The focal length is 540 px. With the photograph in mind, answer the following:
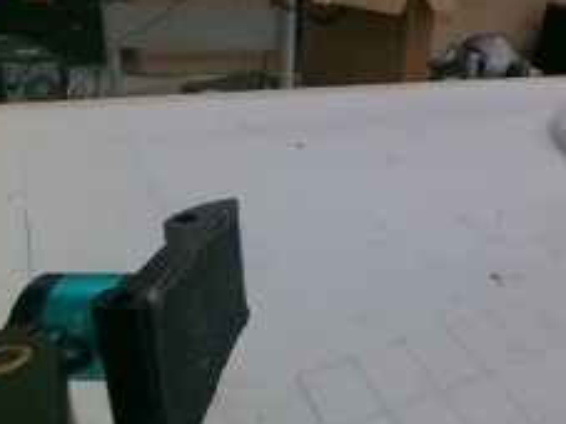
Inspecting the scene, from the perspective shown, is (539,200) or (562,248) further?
(539,200)

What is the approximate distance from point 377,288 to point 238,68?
2.274 meters

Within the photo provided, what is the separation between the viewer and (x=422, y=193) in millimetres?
287

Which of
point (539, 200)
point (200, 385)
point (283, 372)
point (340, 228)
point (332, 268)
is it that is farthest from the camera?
point (539, 200)

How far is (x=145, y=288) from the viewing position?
7.3 cm

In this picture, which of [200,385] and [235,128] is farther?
[235,128]

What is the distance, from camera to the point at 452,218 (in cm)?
26.4

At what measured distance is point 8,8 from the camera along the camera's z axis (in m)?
2.346

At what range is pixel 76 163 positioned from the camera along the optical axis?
0.995 ft

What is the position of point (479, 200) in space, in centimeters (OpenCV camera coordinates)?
(10.7, -0.6, 28.1)

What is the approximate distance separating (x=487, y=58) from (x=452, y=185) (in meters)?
2.351

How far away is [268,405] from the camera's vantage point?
0.540 ft

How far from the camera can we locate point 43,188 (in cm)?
27.9

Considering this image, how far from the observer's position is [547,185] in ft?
0.986

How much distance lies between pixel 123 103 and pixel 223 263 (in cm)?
31.8

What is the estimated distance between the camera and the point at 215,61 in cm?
240.3

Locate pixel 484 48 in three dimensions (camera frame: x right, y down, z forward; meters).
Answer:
(0.936, -0.761, 2.392)

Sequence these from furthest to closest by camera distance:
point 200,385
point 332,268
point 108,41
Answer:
point 108,41 → point 332,268 → point 200,385

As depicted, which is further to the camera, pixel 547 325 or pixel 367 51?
pixel 367 51

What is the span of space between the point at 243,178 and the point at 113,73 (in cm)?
172.8

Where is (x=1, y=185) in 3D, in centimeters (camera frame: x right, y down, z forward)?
(-13.0, -1.2, 27.9)

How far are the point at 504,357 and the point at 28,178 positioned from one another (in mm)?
236

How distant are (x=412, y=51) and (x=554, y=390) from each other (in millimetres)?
2304
